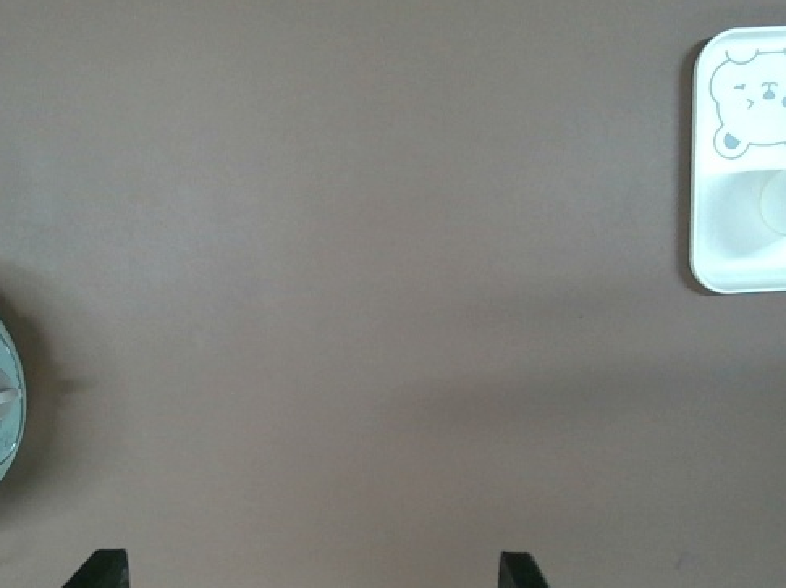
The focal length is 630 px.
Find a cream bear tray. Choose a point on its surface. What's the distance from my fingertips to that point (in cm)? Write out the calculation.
Where the fingertips would meet: pixel (313, 586), depth ≈ 16.4 cm
Cream bear tray: pixel (777, 91), depth ≈ 53.4 cm
Forward = object depth − fingertip depth = 53.4 − 16.4 = 37.0 cm
Right of the fingertips ≈ 37.5 cm
Down from the fingertips ≈ -28.5 cm
Total distance = √(forward² + right² + down²) = √(37.0² + 37.5² + (-28.5)²) = 59.9 cm
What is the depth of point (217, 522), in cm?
58.4
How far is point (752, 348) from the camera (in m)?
0.567
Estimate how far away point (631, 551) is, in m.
0.593
